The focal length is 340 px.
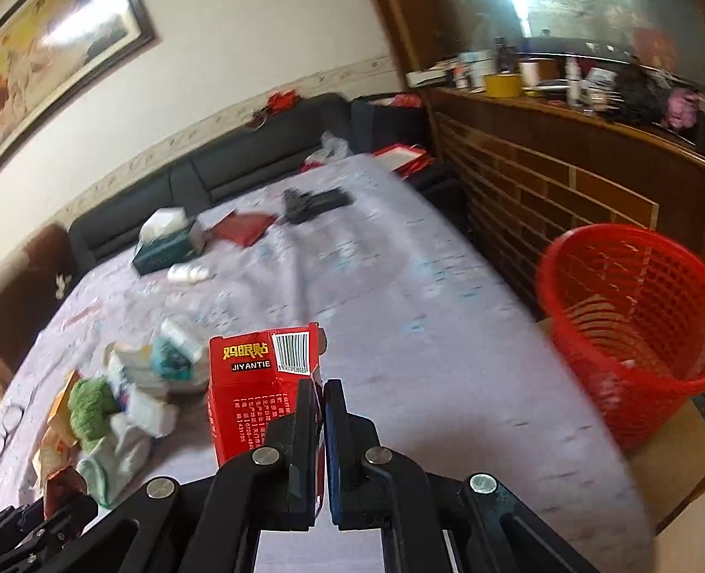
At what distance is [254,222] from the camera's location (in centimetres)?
57.4

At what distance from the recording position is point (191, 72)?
4.570 ft

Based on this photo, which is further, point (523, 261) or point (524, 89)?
point (523, 261)

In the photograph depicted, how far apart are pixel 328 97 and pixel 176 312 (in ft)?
4.748

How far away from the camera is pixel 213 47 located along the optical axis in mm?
1344

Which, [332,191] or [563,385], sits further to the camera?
[332,191]

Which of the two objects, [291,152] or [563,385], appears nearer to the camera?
[563,385]

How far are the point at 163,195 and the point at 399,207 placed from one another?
1.475 meters

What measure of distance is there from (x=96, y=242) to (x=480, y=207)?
6.388 ft

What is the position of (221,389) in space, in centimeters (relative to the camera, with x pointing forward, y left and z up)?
(14.2, 6.0, -4.7)

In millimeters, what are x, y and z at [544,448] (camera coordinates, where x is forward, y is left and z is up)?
(175, -129, -102)

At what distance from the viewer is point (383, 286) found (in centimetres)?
36.0

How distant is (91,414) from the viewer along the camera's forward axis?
219 millimetres

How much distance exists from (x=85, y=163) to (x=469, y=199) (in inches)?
82.90

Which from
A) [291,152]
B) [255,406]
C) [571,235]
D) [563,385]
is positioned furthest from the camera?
[291,152]

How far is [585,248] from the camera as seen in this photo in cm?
28.4

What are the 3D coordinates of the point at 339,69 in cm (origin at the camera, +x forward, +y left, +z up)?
(154.7, 3.4, 116.7)

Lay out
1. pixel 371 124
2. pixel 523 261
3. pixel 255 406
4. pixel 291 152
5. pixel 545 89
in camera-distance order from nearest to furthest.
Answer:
pixel 255 406 < pixel 545 89 < pixel 523 261 < pixel 371 124 < pixel 291 152

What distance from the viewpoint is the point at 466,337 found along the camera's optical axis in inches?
10.73

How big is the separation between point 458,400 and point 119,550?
227mm

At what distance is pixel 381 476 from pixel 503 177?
0.917 m

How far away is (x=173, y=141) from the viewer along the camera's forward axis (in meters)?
1.575

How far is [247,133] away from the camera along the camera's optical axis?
1485 millimetres
